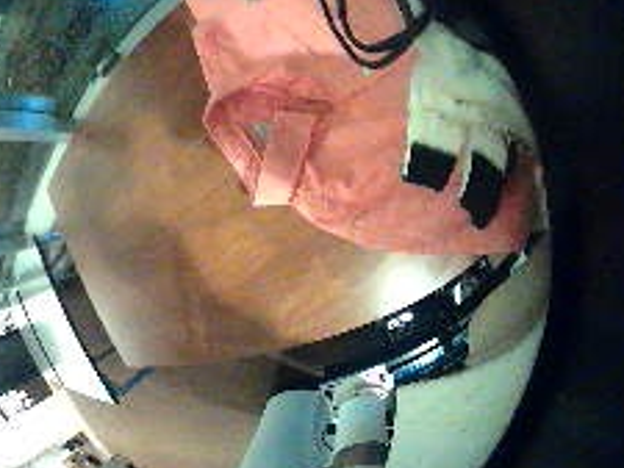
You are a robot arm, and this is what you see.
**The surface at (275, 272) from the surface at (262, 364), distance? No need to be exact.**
114 centimeters

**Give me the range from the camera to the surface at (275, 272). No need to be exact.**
29 centimeters

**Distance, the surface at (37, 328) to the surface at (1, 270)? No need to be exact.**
219 centimeters

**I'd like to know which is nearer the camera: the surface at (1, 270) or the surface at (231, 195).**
the surface at (231, 195)

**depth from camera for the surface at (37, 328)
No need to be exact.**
34 centimeters

